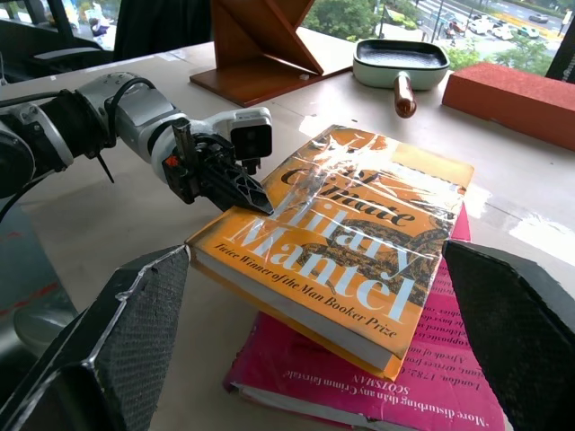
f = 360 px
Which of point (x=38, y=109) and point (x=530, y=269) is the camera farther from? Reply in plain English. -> Probably point (x=38, y=109).
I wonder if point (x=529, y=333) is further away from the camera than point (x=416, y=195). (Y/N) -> N.
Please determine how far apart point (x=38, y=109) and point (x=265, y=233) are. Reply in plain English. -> My estimate is 232 mm.
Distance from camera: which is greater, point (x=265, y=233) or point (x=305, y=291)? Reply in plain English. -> Probably point (x=265, y=233).
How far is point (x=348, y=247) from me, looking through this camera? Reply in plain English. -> 233 mm from the camera.
